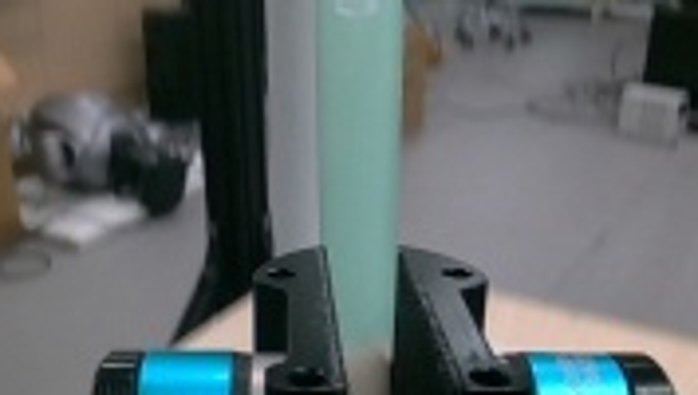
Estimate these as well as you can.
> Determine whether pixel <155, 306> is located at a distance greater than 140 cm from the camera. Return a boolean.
True
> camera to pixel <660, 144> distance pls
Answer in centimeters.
307.3 cm
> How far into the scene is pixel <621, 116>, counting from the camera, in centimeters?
318.1 cm
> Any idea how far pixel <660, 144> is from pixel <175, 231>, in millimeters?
1720 mm
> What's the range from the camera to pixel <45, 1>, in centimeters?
298.0 cm
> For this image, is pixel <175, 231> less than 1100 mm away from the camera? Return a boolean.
False
